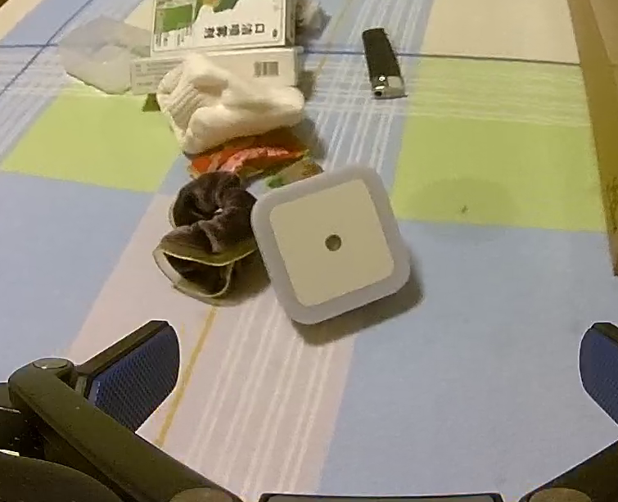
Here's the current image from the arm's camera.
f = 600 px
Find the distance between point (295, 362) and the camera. 295mm
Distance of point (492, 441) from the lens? 253mm
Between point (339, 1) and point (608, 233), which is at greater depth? Point (339, 1)
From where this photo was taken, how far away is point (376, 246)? 292mm
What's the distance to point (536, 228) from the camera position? 329mm
